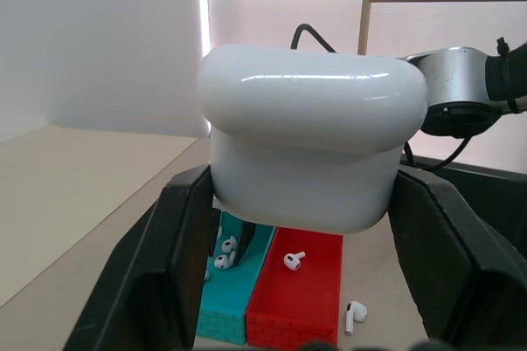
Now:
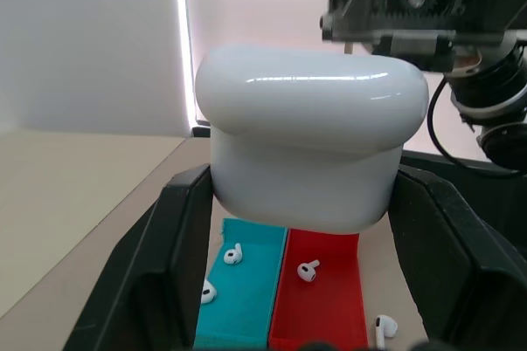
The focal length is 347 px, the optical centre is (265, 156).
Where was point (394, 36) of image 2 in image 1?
moved
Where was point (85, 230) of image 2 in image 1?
[97, 213]
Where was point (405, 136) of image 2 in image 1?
on the gripper
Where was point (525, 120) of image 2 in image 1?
moved
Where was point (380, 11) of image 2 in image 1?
moved
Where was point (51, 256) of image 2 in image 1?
[65, 233]
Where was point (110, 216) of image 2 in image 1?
[121, 203]
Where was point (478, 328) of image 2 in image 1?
on the gripper
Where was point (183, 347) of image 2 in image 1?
on the gripper
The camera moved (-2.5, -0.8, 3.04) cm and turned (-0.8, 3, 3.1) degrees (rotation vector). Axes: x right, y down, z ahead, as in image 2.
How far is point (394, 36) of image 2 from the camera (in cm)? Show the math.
Same point in image 1: it moved, so can't triangulate
Depth ≈ 13.9 cm
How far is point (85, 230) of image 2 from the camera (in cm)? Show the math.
Same point in image 1: (97, 213)
Lens distortion: small
With the camera's turn undone = (97, 213) rotated by (0.8, -3, -3.1) degrees = (78, 219)
Shift in y = 219 - 230 = -11 px
Pixels from centre = 219 - 156 = 63 px
Depth = (focal length * move down - pixels from centre * move ahead) / shift = (347 * (-0.8) - 63 * 3.04) / (-11) = (-277.6 - 191.52) / (-11) = -469.12 / (-11) = 42.6 cm
